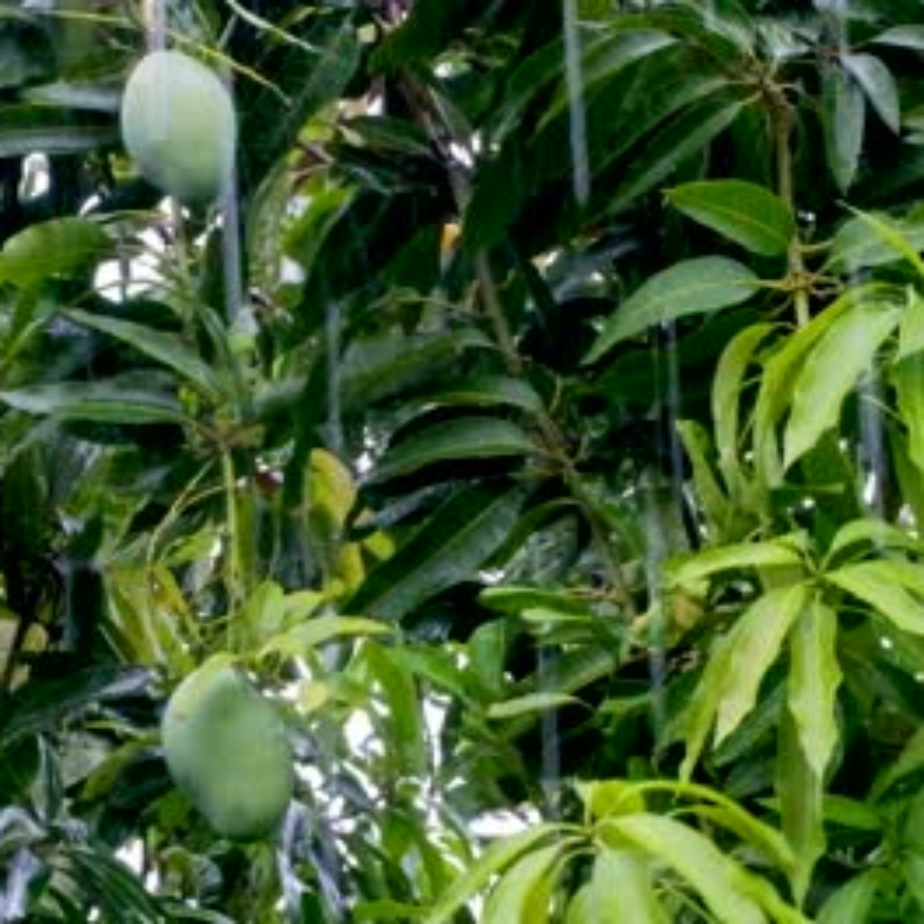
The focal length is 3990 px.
Q1. How far away does the green mango @ 229,750 sit from the point where this was shot? No need to be exact. Tell me briefly.
A1. Depth: 8 feet.

Q2. How far apart are the spot at pixel 845,106 and the green mango @ 229,750 in real space, point to point? No need to be exact. Tell me briefly.
A2. Roughly 2 feet in a straight line.

Q3. I'd like the distance from the camera to the drooping leaf @ 677,299. No need to be exact. Answer in a sentence.
A3. The camera is 9 feet from the drooping leaf @ 677,299.

